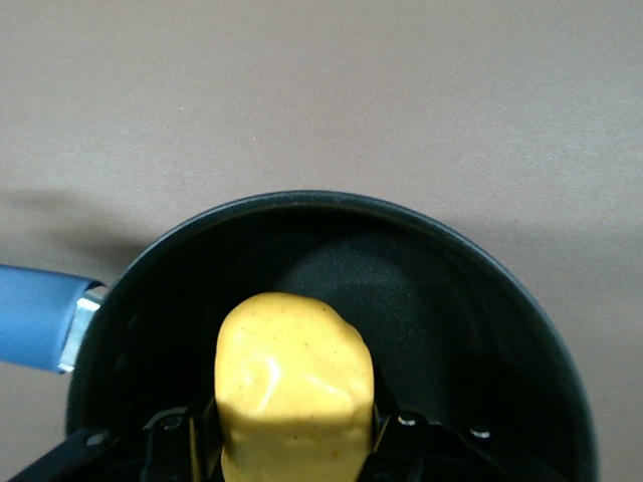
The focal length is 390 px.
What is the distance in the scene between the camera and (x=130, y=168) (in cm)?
21.3

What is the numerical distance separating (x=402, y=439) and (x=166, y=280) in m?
0.100

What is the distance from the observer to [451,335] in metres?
0.186

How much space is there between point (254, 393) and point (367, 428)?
3.9 centimetres

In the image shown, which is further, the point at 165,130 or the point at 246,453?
the point at 165,130

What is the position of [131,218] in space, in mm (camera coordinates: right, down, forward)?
(-107, -13, 214)

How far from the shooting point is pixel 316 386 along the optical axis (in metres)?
0.127

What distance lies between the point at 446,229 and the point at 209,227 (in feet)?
0.234

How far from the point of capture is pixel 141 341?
0.509ft

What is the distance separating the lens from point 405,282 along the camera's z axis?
0.191 m

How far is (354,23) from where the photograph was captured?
0.192 m

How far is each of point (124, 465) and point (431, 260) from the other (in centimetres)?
14.1

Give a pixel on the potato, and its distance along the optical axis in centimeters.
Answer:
(293, 387), 12.6 centimeters

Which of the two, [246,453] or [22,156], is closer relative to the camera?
[246,453]

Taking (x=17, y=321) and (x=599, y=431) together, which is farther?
(x=599, y=431)

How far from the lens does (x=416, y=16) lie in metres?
0.189

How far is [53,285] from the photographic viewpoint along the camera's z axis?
14.3 centimetres

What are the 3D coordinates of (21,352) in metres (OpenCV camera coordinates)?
(-0.113, 0.041, 0.143)
